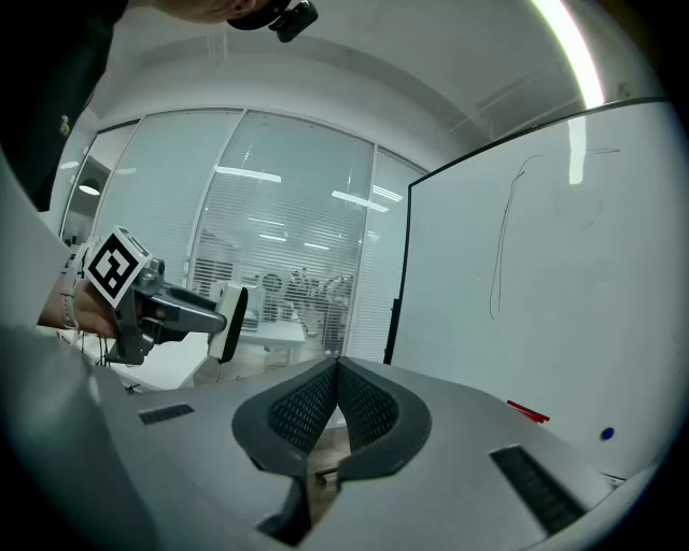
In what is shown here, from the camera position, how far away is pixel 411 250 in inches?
27.07

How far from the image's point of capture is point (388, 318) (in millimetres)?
1186

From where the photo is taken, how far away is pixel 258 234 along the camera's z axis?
876 mm

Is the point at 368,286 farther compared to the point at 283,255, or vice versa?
the point at 368,286

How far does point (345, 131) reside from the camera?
991 millimetres

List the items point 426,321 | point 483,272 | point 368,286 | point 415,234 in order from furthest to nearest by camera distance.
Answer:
point 368,286 → point 415,234 → point 426,321 → point 483,272

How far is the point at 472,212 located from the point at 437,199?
0.568 ft

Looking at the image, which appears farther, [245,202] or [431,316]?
[245,202]

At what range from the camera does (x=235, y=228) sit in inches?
32.56

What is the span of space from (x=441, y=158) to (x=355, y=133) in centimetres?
102.4

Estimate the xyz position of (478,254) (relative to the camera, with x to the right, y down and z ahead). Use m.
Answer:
(0.423, -0.062, 0.422)

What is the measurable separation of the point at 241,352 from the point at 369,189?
55.28 inches

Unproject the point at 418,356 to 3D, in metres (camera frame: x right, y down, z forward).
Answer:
(0.292, 0.323, 0.563)

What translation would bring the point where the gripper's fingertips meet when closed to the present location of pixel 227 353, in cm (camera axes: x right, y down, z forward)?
(-16.5, 6.5, 9.0)

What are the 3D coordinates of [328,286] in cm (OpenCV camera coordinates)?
(-9.6, 8.1, 103.9)

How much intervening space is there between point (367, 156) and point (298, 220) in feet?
2.477

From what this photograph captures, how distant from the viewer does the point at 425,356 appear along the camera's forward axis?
0.533m

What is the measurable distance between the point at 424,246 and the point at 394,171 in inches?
36.12

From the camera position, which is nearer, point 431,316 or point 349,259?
point 431,316

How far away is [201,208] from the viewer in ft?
2.420

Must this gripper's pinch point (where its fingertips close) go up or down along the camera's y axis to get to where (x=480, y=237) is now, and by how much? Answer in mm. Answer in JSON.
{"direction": "up", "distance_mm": 171}

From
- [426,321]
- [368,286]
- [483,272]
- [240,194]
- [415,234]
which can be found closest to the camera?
[483,272]

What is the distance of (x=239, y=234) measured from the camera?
837mm

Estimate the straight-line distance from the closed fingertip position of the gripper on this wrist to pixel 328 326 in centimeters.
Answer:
99.4

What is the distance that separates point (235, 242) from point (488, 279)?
1164mm

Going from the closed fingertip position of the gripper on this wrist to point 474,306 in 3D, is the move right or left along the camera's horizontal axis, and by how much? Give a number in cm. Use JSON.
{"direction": "right", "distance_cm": 40.6}

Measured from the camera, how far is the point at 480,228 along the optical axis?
419mm
